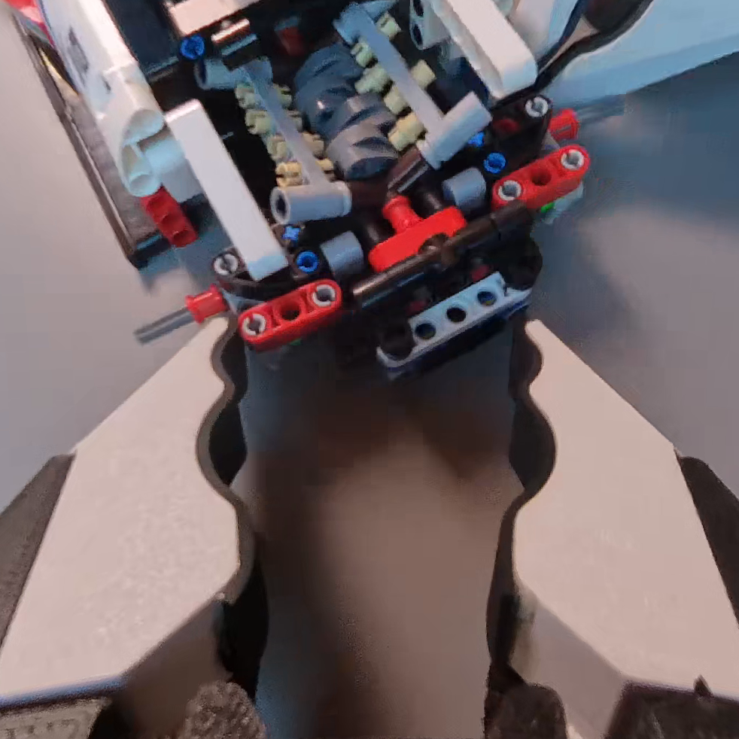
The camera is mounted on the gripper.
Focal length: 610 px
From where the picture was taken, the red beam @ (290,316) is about 5.2 in away.
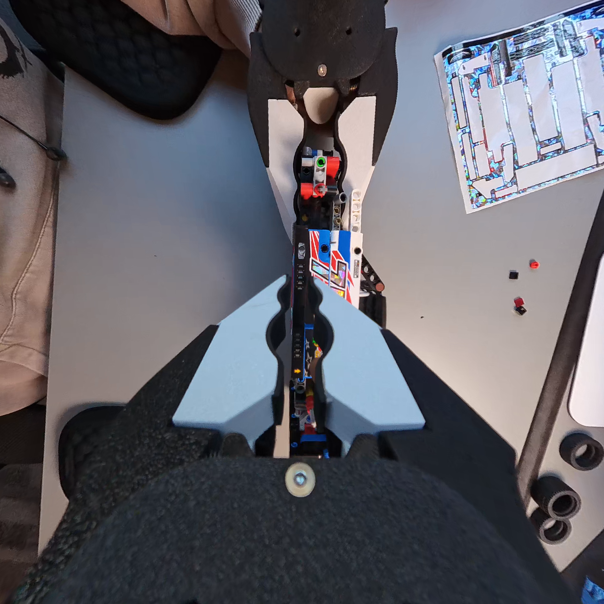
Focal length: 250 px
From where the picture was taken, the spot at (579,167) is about 10.8 in away.
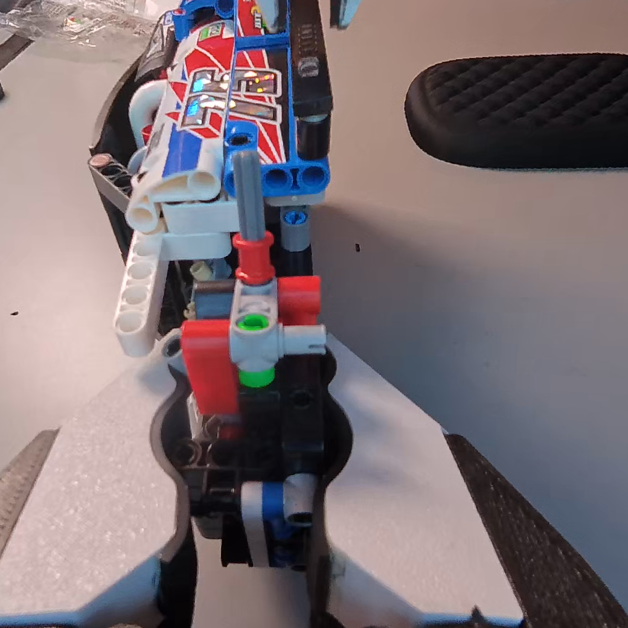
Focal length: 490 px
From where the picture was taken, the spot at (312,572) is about 3.0 in away.
